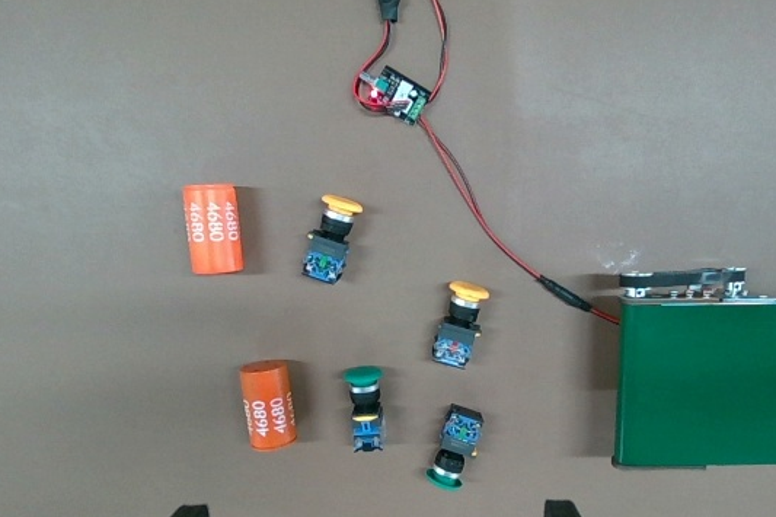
- For 'the gripper does not have the long dark green belt at pixel (749,382) on its ___ side' to be inaccurate in the camera view, which word goes in the blank, right or left?
- right
- After spinning the image half a turn, is the long dark green belt at pixel (749,382) on the left-hand side?
- yes
